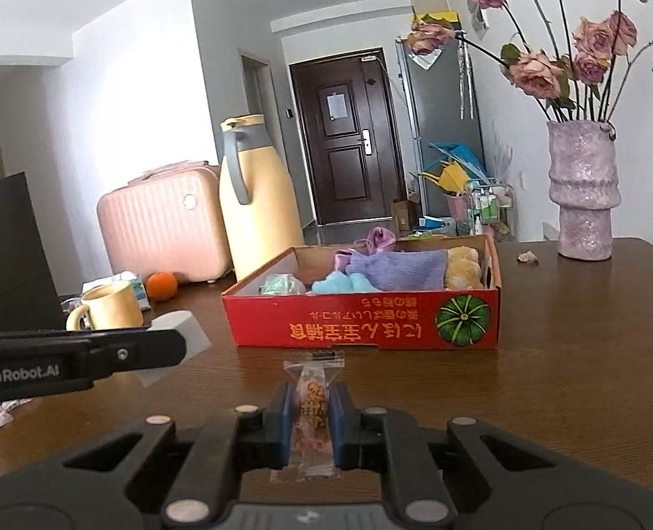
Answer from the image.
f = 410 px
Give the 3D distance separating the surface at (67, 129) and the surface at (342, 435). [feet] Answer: 13.5
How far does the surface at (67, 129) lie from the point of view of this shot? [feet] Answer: 10.3
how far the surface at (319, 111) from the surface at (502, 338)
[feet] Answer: 15.9
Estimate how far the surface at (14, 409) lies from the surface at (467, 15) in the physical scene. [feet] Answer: 10.4
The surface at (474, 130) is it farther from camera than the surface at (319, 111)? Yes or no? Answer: no
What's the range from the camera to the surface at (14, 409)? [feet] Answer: 1.3
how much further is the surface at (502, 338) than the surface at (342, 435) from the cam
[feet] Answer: 1.1
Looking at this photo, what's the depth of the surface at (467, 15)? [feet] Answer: 7.9
